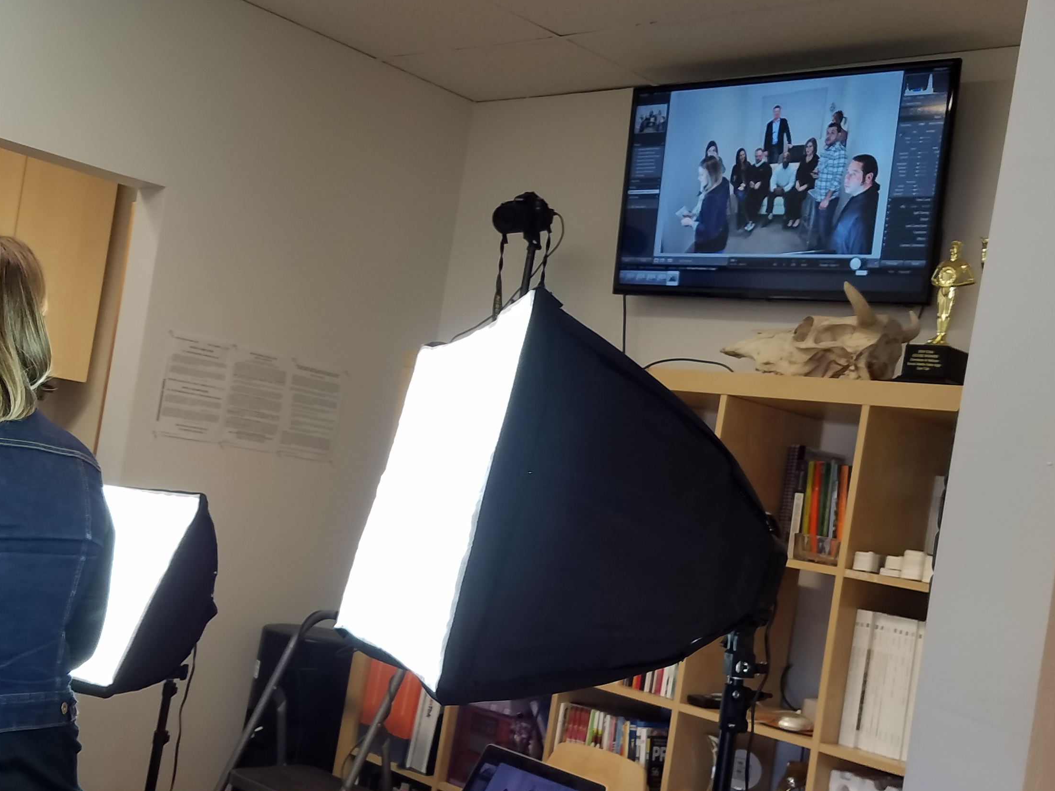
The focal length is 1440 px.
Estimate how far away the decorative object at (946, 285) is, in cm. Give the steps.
Edge pixels: (958, 242), (920, 383)
Physical span ≈ 29.9 cm
Span in the image = sqrt((958 - 920)^2 + (383 - 242)^2) = 146 px
Depth = focal length * physical span / span in the image = 1440 * 29.9 / 146 = 294.9 cm
